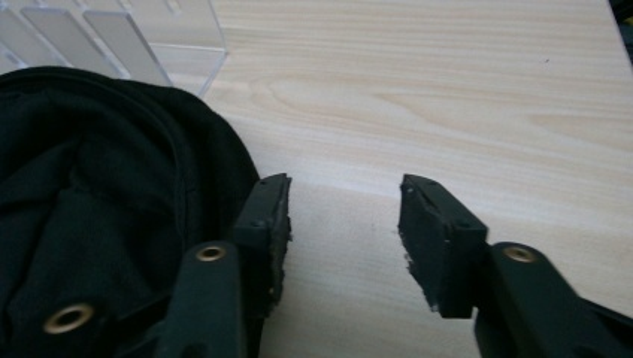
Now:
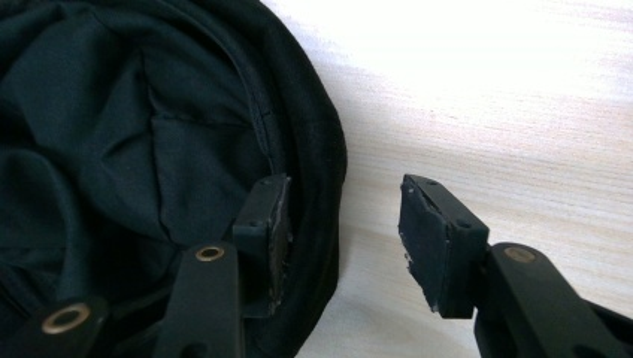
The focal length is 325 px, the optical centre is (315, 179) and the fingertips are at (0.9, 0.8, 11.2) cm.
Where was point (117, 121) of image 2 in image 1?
[15, 185]
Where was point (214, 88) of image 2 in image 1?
[147, 177]
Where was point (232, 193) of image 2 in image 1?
[125, 282]
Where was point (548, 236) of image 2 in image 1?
out of view
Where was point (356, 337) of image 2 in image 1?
out of view
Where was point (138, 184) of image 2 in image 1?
[2, 254]
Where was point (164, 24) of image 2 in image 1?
[114, 111]
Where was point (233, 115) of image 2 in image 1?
[160, 205]
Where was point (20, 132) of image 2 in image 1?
out of view
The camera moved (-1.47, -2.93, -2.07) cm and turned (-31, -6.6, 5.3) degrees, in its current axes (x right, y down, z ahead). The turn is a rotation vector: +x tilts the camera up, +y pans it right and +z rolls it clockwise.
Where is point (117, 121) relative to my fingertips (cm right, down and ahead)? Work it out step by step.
In image 1: (15, 185)
Lens distortion: small
Corrected for the turn = (15, 185) rotated by (31, 6.6, -5.3) degrees = (42, 30)
Parallax in y = 30 − 121 = -91 px
Pixels from centre = 30 − 179 = -149 px
Depth = (focal length × move down − pixels from centre × move ahead) ÷ parallax = (325 × (-2.93) − (-149) × (-2.07)) ÷ (-91) = (-952.25 − 308.43) ÷ (-91) = -1260.68 ÷ (-91) = 13.9 cm
Right of the camera = (x − centre x) × depth ÷ focal length = (117 − 315) × 13.9 ÷ 325 = -8.5 cm
Down from the camera = (y − centre y) × depth ÷ focal length = (121 − 179) × 13.9 ÷ 325 = -2.5 cm
From the fingertips = (right, down, depth) − fingertips = (-8.5, -2.5, 13.9) − (0.9, 0.8, 11.2) = (-9.4, -3.3, 2.7) cm
Between the fingers? no
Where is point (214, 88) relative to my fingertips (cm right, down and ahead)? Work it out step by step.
In image 1: (147, 177)
Lens distortion: small
Corrected for the turn = (147, 177) rotated by (31, 6.6, -5.3) degrees = (164, 4)
Parallax in y = 4 − 88 = -84 px
Pixels from centre = 4 − 179 = -175 px
Depth = (focal length × move down − pixels from centre × move ahead) ÷ parallax = (325 × (-2.93) − (-175) × (-2.07)) ÷ (-84) = (-952.25 − 362.25) ÷ (-84) = -1314.5 ÷ (-84) = 15.6 cm
Right of the camera = (x − centre x) × depth ÷ focal length = (214 − 315) × 15.6 ÷ 325 = -4.8 cm
Down from the camera = (y − centre y) × depth ÷ focal length = (88 − 179) × 15.6 ÷ 325 = -4.4 cm
From the fingertips = (right, down, depth) − fingertips = (-4.8, -4.4, 15.6) − (0.9, 0.8, 11.2) = (-5.7, -5.2, 4.4) cm
Between the fingers? no
